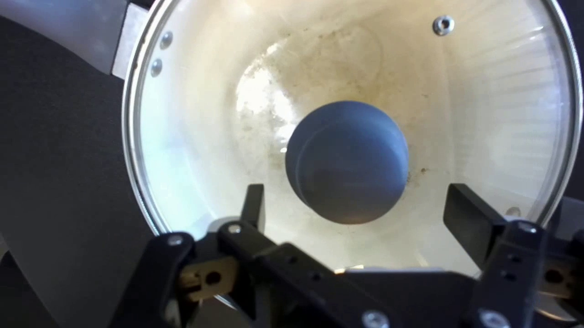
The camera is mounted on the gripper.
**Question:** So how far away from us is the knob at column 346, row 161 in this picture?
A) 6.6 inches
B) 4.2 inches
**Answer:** A

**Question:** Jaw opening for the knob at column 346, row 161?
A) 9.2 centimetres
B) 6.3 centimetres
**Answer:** B

